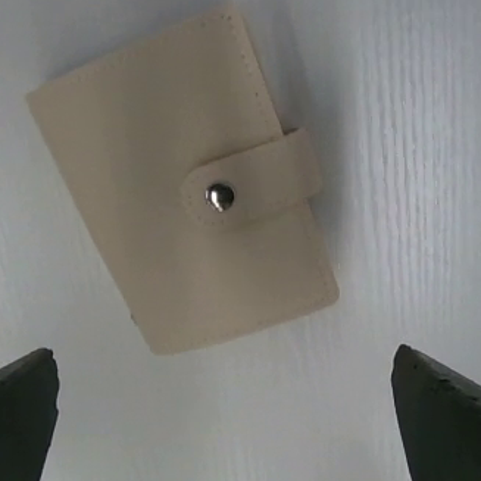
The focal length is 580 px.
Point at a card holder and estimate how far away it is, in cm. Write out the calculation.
Position in the image: (190, 186)
Endpoints: (132, 46), (265, 327)
Size in pixels = sqrt((265 - 132)^2 + (327 - 46)^2) = 311 px
Physical size: about 10.4 cm
Distance from the camera = focal length * physical size / size in pixels = 580 * 10.4 / 311 = 19.4 cm
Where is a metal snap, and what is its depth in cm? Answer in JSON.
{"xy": [219, 193], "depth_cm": 18.8}
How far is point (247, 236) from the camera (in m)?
0.197
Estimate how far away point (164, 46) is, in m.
0.179
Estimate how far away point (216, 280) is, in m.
0.206
